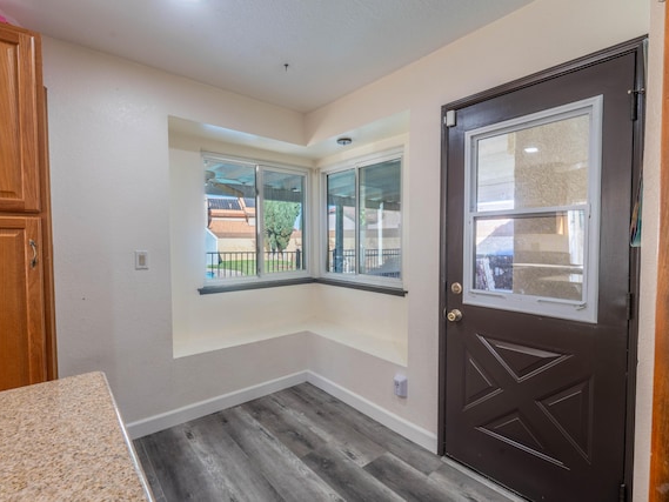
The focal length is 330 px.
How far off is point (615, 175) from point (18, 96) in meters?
2.40

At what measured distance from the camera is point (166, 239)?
2.29m

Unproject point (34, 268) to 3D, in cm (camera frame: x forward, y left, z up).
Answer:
(135, 123, -7)

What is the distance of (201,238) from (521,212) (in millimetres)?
2439

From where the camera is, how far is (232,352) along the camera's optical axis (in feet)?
8.65

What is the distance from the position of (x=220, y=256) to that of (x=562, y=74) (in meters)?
2.74

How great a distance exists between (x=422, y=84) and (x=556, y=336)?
1618 millimetres

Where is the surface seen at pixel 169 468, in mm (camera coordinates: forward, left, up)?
(1918, 961, -1269)

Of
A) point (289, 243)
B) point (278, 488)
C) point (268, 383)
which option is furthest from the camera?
point (289, 243)

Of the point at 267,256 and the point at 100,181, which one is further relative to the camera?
the point at 267,256

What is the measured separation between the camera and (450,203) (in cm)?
192

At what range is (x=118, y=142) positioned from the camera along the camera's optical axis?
6.82ft

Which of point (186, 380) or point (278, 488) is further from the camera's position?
point (186, 380)

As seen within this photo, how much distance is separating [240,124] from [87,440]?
2.41 meters

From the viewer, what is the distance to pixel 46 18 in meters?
1.67

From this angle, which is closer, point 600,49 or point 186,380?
point 600,49

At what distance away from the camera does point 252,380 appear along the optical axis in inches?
108

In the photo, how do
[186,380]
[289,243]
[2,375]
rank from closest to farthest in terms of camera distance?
[2,375] < [186,380] < [289,243]

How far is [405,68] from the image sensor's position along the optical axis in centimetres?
216

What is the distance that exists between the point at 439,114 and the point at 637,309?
138cm

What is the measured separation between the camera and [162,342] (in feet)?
7.54

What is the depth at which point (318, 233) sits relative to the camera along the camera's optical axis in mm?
3602

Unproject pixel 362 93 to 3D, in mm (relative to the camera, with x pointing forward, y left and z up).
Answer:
(2478, -212, 1190)
